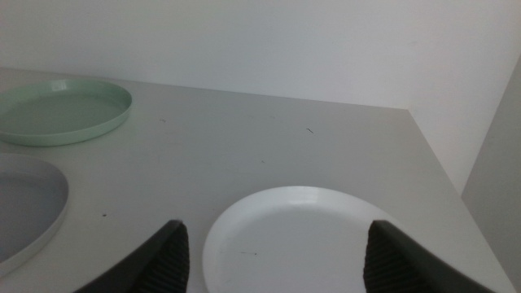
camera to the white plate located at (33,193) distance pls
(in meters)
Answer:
Close to 0.378 metres.
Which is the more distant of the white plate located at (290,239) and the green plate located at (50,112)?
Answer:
The green plate is the farther one.
